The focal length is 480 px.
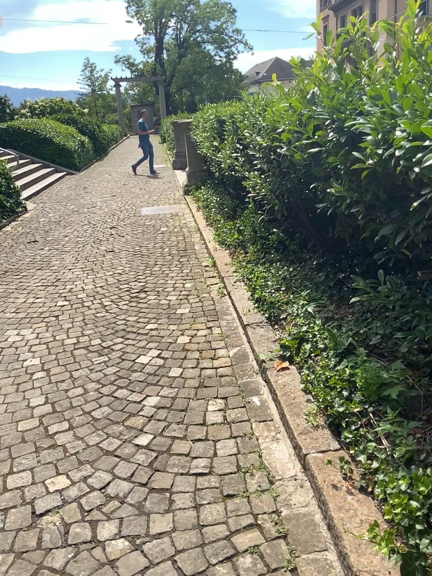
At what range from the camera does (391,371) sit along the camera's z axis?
2.08m

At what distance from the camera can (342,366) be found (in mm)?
2252

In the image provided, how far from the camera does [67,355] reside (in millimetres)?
3057

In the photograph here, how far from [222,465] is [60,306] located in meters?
2.34

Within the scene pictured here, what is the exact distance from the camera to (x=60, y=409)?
2494 millimetres

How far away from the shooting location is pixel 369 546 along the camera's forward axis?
150cm

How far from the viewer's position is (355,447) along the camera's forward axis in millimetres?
1819

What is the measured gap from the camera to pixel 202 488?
6.24ft

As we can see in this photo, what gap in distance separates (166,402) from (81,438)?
1.52 feet

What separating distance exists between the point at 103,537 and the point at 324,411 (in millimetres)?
1034

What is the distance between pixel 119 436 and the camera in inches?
88.6

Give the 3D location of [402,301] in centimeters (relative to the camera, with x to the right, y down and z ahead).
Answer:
(81, 9, 205)

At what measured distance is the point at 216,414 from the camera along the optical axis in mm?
2363

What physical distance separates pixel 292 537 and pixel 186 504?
0.42 metres

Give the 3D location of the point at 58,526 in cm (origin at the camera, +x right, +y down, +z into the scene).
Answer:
(-58, 90, 176)

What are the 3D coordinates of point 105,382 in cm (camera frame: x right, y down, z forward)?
(-62, 57, 273)

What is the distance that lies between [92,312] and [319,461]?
235 centimetres

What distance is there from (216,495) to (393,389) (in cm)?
85
